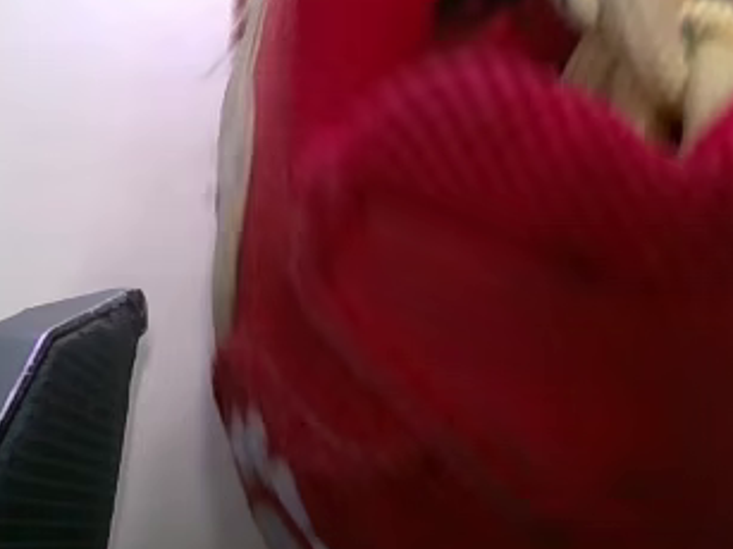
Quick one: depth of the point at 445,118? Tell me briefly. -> Around 2 inches.
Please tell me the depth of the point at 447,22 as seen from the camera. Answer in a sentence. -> It's 3 inches away.
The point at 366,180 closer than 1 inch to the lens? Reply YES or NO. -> NO
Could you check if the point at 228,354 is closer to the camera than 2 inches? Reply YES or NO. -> NO
